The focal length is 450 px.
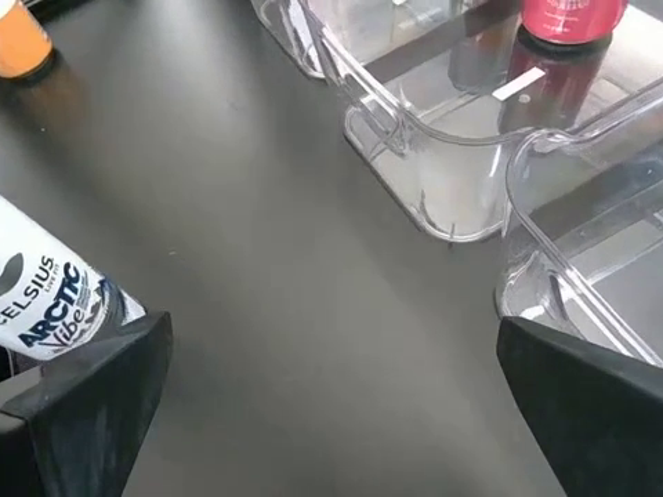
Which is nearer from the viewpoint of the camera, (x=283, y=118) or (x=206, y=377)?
(x=206, y=377)

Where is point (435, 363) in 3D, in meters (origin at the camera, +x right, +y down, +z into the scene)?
(0.056, 0.063, 0.248)

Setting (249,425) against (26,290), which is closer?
(26,290)

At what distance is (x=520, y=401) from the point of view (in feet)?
0.334

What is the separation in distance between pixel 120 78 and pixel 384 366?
36.9 centimetres

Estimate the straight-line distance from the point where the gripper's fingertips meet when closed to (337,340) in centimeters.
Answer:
15.7

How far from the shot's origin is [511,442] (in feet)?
0.738

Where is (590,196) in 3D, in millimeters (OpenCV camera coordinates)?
(154, -31, 280)

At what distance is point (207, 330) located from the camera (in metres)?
0.278

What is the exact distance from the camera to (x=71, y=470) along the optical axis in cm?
6.4

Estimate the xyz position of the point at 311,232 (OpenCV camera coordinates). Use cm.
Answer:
(-1.4, -1.1, 30.1)

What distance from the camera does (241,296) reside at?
0.939 ft

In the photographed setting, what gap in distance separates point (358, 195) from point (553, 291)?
16.4 cm

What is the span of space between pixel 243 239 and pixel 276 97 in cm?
13.5

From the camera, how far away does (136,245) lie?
0.319 m

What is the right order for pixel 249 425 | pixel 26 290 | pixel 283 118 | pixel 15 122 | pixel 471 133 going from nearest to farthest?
pixel 26 290, pixel 249 425, pixel 471 133, pixel 283 118, pixel 15 122

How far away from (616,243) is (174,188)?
0.295 metres

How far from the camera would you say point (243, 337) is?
0.272 meters

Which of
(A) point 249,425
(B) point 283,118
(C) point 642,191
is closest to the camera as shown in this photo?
(A) point 249,425

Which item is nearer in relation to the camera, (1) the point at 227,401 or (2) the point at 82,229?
(1) the point at 227,401

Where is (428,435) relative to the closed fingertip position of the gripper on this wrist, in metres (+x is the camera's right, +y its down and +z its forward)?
(0.048, 0.076, 0.122)

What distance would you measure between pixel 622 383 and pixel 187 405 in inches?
9.23

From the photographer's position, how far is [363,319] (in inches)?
10.49

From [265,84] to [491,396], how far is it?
0.962 feet

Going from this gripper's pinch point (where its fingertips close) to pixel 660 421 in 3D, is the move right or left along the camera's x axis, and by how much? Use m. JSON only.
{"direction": "right", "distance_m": 0.047}

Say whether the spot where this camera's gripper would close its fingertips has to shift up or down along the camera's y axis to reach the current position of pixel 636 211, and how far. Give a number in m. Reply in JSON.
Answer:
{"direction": "up", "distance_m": 0.040}

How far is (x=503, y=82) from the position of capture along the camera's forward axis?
0.338m
